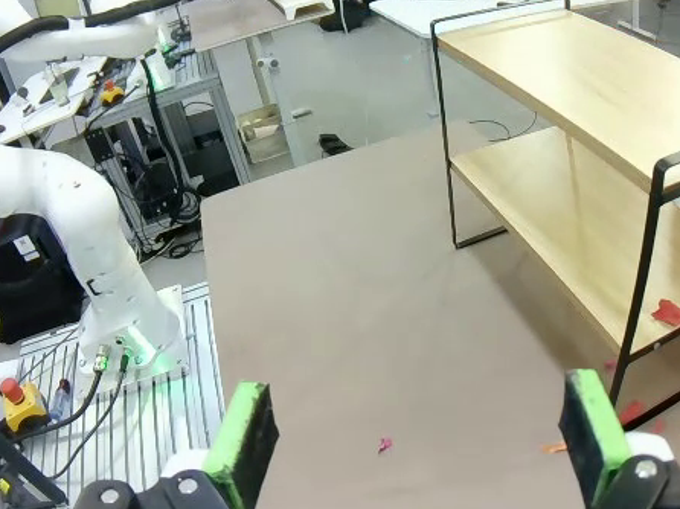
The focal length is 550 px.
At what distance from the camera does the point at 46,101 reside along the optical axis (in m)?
2.283

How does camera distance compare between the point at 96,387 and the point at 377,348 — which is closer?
the point at 377,348

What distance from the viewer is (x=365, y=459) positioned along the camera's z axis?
606 mm

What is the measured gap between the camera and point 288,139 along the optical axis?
7.817ft

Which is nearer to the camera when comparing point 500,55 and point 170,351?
point 500,55

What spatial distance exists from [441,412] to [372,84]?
3.112 metres

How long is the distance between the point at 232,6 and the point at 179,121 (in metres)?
0.648

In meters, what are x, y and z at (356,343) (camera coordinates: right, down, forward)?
(0.021, 0.121, 0.744)

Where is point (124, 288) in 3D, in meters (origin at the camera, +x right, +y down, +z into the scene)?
(-0.374, 0.062, 0.908)

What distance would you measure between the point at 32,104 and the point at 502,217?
2460 mm

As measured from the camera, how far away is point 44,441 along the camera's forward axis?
0.874 m

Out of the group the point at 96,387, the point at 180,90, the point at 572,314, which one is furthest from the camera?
the point at 180,90

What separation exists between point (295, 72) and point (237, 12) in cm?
158.9

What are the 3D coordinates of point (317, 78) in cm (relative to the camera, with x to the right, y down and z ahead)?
(-16.5, -122.7, 372.9)

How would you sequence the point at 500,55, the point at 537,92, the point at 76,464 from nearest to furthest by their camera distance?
1. the point at 537,92
2. the point at 500,55
3. the point at 76,464

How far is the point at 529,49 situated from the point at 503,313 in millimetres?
352

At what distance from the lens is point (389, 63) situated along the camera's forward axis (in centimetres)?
371.9

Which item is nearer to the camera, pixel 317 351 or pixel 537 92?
pixel 537 92

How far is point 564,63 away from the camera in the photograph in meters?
0.515

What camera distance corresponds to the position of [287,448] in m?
0.637

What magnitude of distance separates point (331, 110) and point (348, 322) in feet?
8.817

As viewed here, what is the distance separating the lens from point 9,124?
2.165 m

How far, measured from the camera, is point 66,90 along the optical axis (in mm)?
2259
